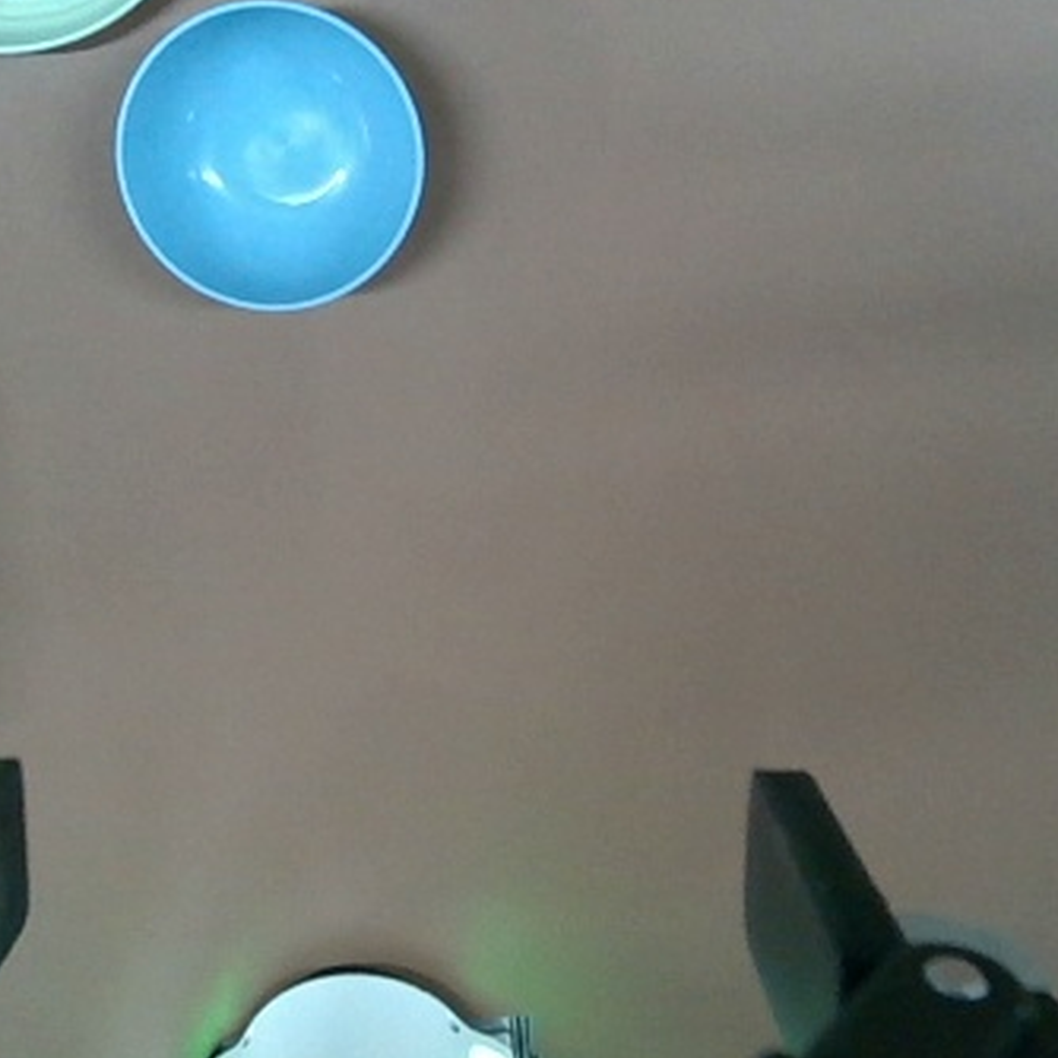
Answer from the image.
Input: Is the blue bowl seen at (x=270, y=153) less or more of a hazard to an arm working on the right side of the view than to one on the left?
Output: Less
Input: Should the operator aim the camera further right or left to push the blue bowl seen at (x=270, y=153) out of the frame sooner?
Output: Right
